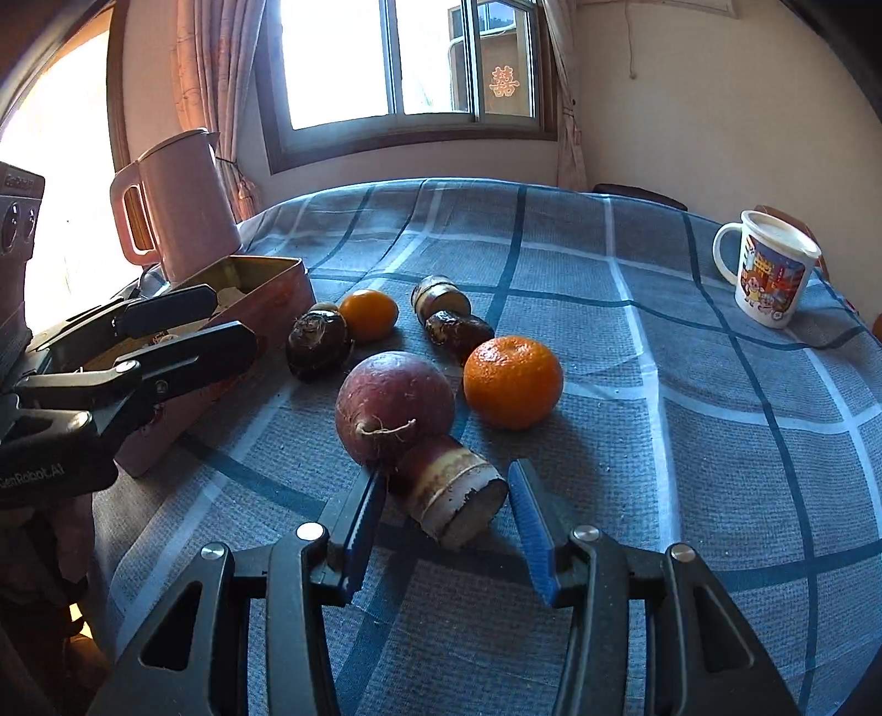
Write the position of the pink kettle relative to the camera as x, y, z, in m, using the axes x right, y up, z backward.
-0.364, 0.242, -0.323
